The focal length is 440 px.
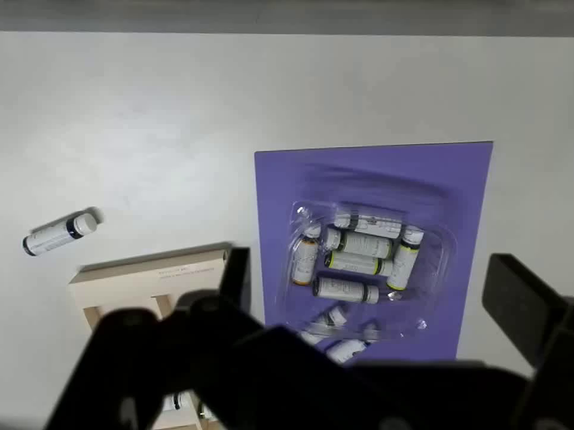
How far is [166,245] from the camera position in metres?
0.510

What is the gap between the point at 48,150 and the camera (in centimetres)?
45.5

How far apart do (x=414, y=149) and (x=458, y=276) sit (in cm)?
18.4

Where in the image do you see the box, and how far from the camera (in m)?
(142, 283), 0.501 m

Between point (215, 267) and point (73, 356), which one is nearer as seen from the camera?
point (215, 267)

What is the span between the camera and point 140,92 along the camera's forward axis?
17.13 inches

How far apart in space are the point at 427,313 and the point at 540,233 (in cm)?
16.9

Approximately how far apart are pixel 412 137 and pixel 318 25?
15.2 centimetres

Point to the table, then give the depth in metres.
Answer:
(142, 119), 0.447 metres

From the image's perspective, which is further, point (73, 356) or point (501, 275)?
point (73, 356)

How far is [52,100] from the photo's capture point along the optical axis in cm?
43.4

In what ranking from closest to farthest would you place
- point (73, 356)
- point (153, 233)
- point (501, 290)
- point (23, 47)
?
point (501, 290), point (23, 47), point (153, 233), point (73, 356)

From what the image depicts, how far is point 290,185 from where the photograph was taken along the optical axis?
0.486 metres

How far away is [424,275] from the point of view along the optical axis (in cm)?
54.6

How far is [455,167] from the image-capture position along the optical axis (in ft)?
1.603

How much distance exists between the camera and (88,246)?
0.505 meters

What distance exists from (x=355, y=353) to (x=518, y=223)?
0.843 feet

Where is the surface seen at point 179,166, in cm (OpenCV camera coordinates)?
(-11.5, -5.2, 47.0)

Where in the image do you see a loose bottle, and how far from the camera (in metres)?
[60, 233], 0.475 metres

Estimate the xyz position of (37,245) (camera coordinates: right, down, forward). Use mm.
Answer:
(-273, 33, 482)
